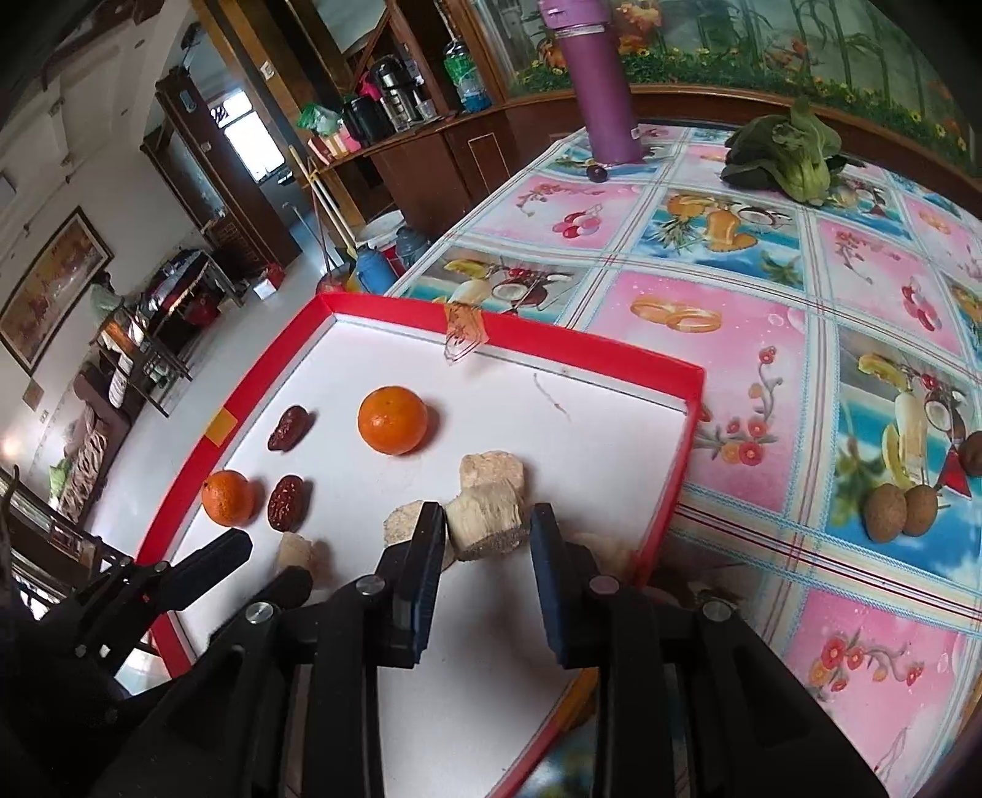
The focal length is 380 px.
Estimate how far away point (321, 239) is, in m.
1.924
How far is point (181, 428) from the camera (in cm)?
203.2
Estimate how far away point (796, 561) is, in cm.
10.0
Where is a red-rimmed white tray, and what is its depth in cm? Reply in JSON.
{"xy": [598, 417], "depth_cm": 16.4}
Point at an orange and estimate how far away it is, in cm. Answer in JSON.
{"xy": [393, 417], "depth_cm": 16.4}
